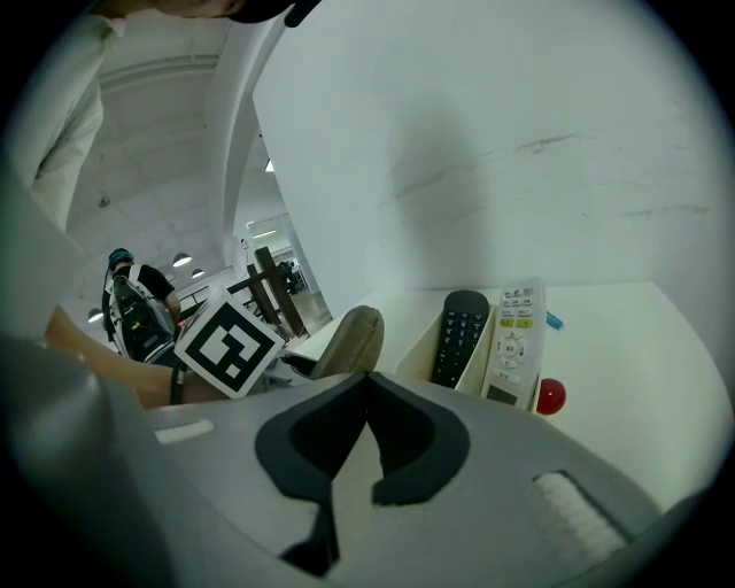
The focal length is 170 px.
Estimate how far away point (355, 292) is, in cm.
71.2
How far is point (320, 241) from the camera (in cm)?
71.1
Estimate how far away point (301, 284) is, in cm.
467.3
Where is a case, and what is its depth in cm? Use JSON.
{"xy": [350, 340], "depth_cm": 18.5}
